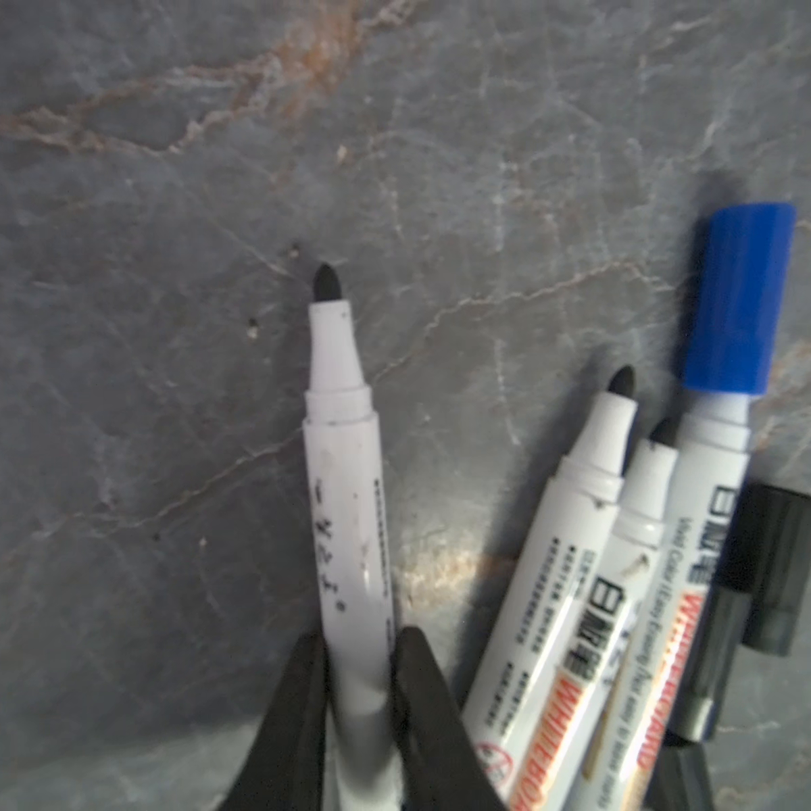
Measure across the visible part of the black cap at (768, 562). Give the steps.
Physical size ≈ 3.4 cm
Opposite edges: (747, 645), (787, 490)
Size in the image = √((787 − 747)² + (645 − 490)²) = 160 px
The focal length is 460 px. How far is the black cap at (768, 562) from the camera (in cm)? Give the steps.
Depth = focal length × physical size / size in the image = 460 × 3.4 / 160 = 9.8 cm
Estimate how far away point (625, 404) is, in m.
0.090
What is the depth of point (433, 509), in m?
0.097
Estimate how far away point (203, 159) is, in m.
0.079
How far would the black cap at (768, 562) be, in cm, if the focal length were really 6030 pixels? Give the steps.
Depth = focal length × physical size / size in the image = 6030 × 3.4 / 160 = 128.1 cm
